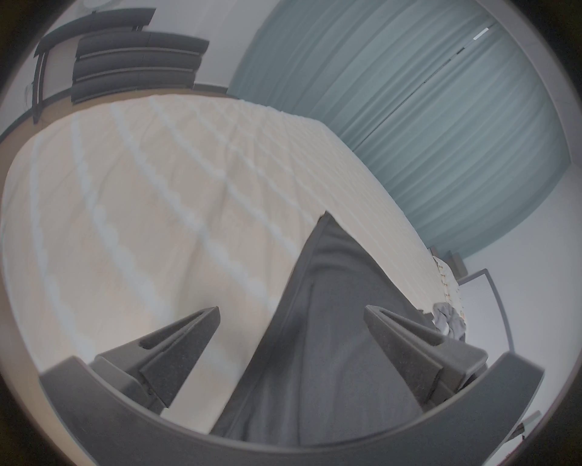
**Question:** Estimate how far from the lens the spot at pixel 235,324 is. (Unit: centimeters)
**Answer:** 12.7 centimeters

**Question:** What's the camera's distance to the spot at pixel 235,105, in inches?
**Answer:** 14.3 inches

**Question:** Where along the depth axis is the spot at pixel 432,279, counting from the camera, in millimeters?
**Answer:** 720 millimeters

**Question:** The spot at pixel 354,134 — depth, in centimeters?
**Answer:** 117.3 centimeters

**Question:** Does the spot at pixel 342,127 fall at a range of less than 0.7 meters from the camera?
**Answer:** no

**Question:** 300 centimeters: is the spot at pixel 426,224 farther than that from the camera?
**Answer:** no

